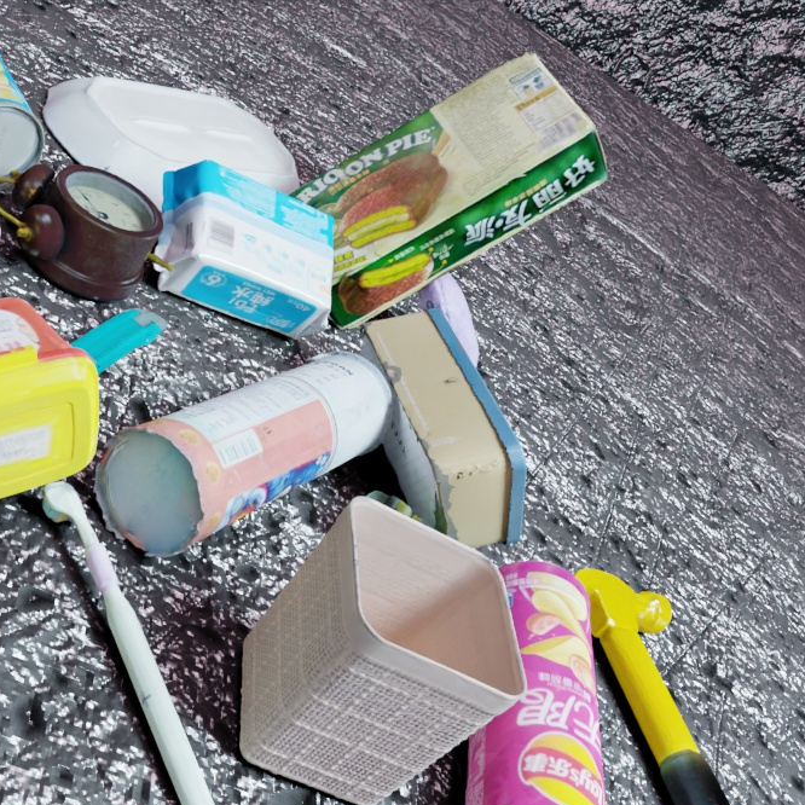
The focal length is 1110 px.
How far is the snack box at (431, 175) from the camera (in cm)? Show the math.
Edges: (333, 277), (594, 124)
Actual size across the line of sight ≈ 23.8 cm
Size in pixels = √((594 − 333)² + (277 − 124)²) = 303 px
Distance = focal length × actual size ÷ size in pixels = 1110 × 23.8 ÷ 303 = 87.2 cm
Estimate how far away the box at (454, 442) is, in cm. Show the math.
Edges: (399, 315), (492, 544)
Actual size across the line of sight ≈ 16.2 cm
Size in pixels = √((492 − 399)² + (544 − 315)²) = 247 px
Distance = focal length × actual size ÷ size in pixels = 1110 × 16.2 ÷ 247 = 72.8 cm
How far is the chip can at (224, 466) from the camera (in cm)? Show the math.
Edges: (100, 509), (392, 396)
Actual size across the line of sight ≈ 18.1 cm
Size in pixels = √((392 − 100)² + (509 − 396)²) = 313 px
Distance = focal length × actual size ÷ size in pixels = 1110 × 18.1 ÷ 313 = 64.2 cm
